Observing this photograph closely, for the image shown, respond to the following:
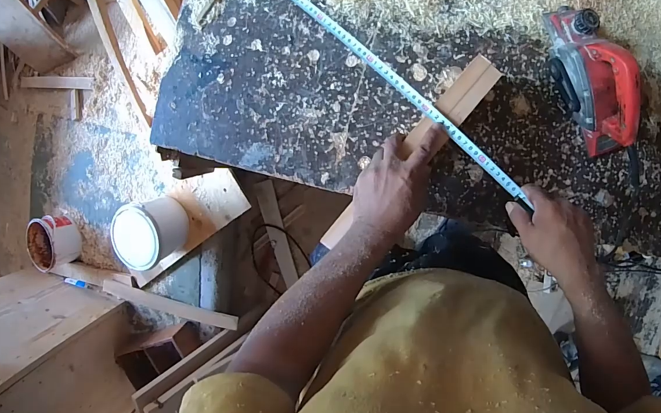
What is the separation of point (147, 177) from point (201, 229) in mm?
269

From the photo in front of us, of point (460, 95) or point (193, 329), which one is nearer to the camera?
point (460, 95)

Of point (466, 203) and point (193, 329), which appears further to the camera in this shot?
point (193, 329)

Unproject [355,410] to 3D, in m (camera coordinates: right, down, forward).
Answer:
(0.010, 0.138, 0.214)

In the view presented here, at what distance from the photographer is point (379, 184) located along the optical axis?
1.395 feet

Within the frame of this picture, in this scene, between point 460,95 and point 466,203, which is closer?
point 460,95

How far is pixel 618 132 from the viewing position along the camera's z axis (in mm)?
408

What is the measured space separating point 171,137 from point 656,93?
96.6cm

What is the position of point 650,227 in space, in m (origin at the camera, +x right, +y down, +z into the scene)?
(0.618, 0.058, 0.492)

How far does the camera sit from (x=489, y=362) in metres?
0.256

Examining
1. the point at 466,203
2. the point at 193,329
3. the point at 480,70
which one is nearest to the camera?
the point at 480,70

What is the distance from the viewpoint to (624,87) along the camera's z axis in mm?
357

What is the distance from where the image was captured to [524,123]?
0.520 m

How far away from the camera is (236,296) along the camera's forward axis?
138.2 cm

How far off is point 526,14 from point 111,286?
1538 mm

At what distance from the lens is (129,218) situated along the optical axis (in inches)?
34.74

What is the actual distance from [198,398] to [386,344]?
7.61 inches

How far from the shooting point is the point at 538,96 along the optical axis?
50.7cm

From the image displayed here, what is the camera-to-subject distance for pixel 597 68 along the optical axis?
40.6cm

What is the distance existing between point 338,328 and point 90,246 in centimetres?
128.5

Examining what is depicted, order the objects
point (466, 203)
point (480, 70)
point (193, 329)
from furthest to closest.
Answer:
point (193, 329)
point (466, 203)
point (480, 70)

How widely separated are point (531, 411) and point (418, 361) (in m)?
0.099

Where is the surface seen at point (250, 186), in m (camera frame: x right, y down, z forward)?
(-0.307, -0.073, 1.343)
